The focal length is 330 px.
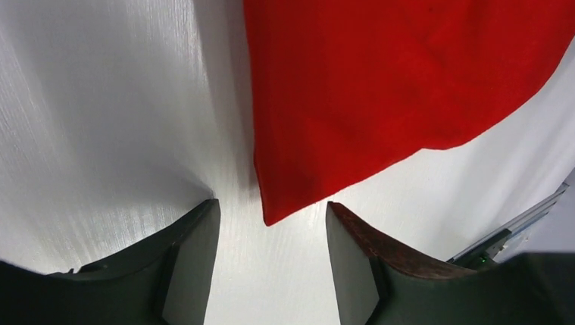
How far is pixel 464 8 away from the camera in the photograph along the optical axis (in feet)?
0.52

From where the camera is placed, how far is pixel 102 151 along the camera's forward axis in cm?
10.8

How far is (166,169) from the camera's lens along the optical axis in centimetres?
12.6

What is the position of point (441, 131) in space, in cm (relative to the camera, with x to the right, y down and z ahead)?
(9.1, -1.8, 19.7)

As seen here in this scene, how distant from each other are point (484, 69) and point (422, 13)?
75mm

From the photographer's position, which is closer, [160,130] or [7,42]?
[7,42]

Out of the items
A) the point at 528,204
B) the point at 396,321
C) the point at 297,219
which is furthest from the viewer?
the point at 528,204

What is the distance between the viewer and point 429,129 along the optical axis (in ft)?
0.62

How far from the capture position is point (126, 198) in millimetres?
122

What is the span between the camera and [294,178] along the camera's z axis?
15.2 centimetres

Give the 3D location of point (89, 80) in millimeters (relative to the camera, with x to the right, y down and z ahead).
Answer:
(-59, -24, 94)

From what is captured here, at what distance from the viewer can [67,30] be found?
0.280ft

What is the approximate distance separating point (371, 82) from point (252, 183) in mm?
71

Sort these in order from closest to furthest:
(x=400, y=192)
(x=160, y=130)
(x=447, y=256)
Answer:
(x=160, y=130), (x=400, y=192), (x=447, y=256)

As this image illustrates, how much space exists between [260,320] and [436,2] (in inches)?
8.88

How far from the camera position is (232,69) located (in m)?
0.12

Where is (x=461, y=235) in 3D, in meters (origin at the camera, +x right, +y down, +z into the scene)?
(0.219, 0.092, 0.415)

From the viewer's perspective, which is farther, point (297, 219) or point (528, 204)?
point (528, 204)

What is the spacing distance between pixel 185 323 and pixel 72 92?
0.07m

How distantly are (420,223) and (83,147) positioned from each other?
287mm

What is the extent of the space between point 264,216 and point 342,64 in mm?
79

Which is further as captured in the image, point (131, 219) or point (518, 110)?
point (518, 110)

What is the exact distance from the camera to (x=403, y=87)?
16.0 cm
